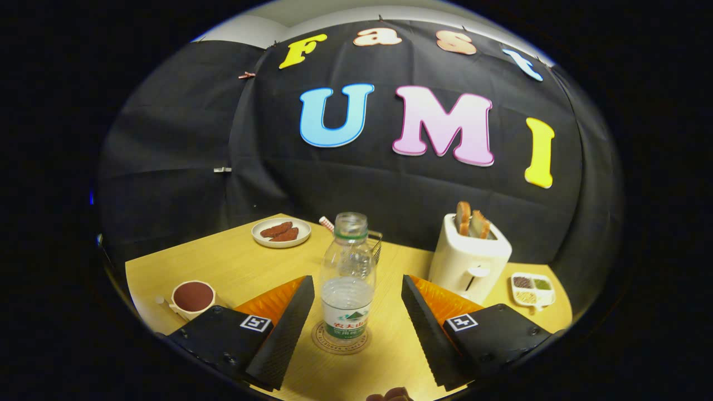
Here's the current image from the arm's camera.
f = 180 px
The distance from the camera to the wooden table located at (x=250, y=267) comes out to 37.3 centimetres.
From the white toaster located at (x=470, y=262) to the wooden table located at (x=250, y=267) it is 47.2 centimetres.
Measured from the camera, the white toaster located at (x=470, y=262) is 23.5 centimetres away.
